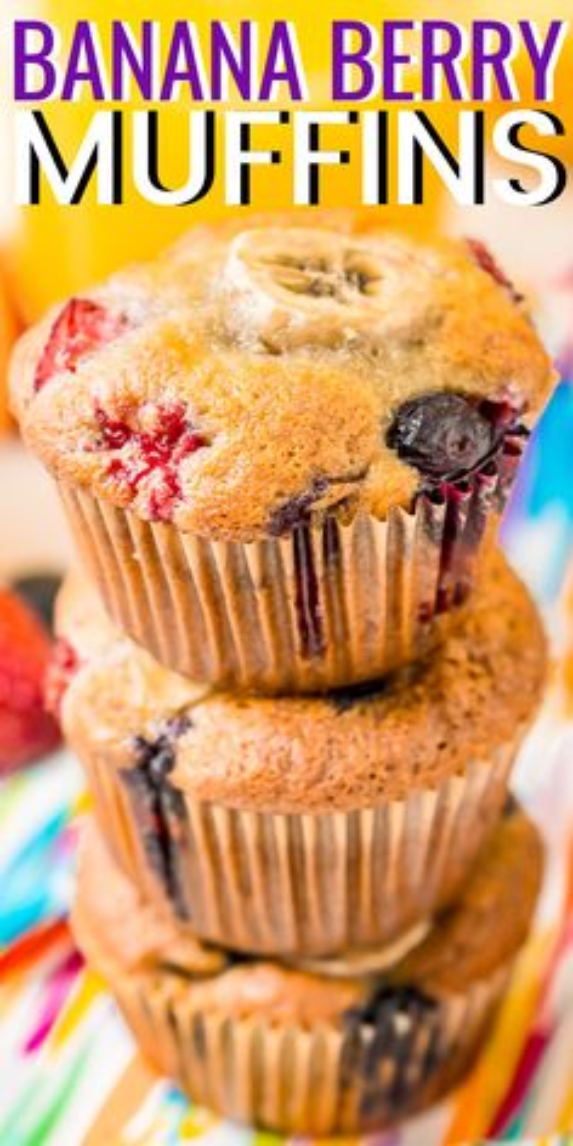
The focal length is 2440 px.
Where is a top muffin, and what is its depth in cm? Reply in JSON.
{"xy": [280, 372], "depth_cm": 35.5}
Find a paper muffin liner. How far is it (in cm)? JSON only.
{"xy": [294, 588], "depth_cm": 36.1}
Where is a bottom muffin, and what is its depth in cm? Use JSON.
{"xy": [316, 1006], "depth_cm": 41.5}
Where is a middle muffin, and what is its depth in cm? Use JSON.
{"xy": [304, 778], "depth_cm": 37.9}
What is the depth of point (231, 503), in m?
0.347
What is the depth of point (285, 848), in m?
0.388
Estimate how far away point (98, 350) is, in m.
0.366
